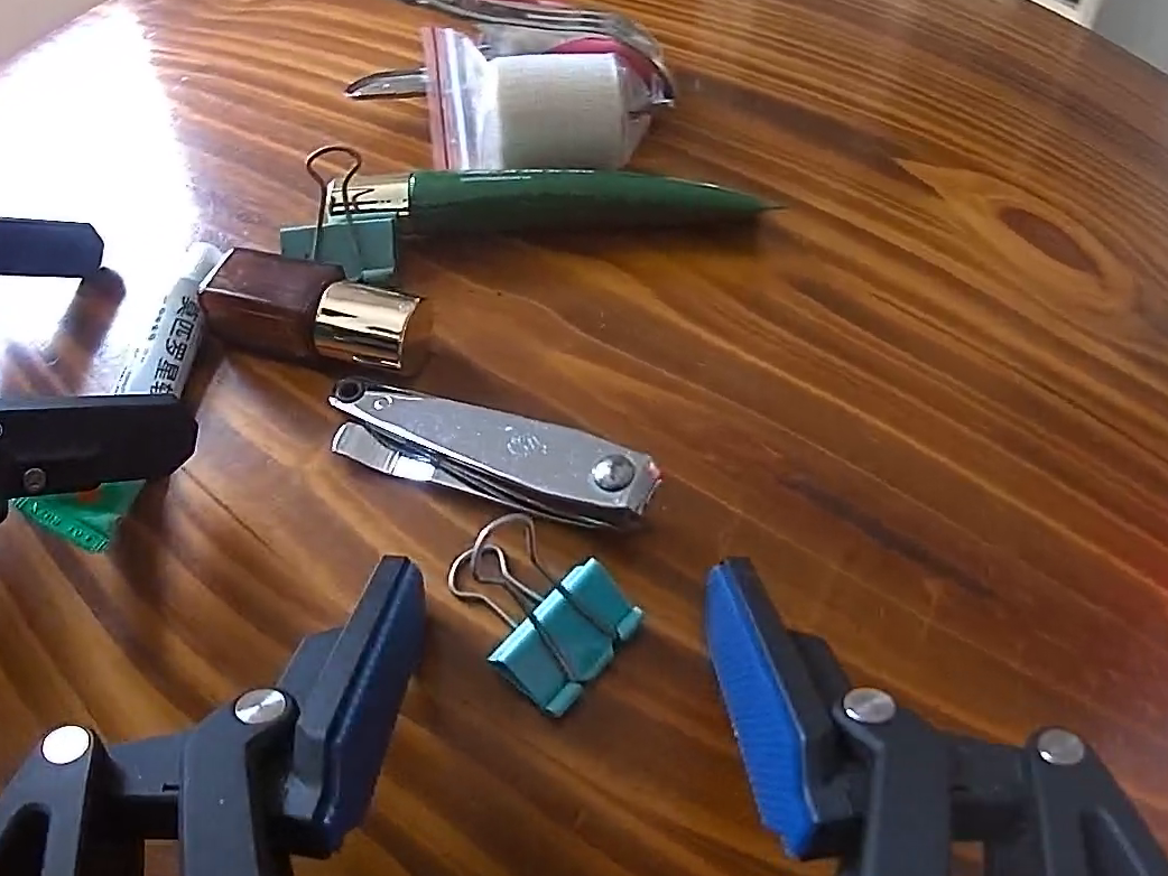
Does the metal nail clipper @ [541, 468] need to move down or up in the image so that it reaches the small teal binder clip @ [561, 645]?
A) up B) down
B)
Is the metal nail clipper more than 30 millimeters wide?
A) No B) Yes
A)
